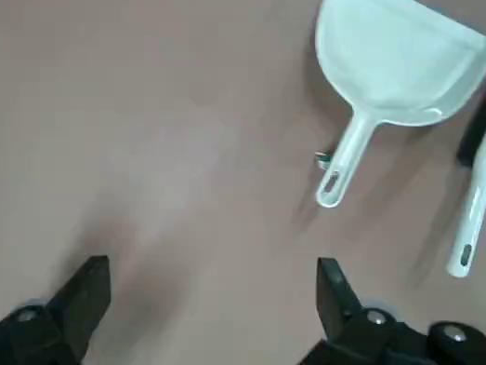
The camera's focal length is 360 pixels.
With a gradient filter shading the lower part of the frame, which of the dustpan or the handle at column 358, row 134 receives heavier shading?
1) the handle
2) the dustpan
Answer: 1) the handle
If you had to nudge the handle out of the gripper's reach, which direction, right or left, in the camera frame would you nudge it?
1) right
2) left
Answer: 1) right
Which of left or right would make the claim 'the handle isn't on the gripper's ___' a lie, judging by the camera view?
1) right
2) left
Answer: 1) right
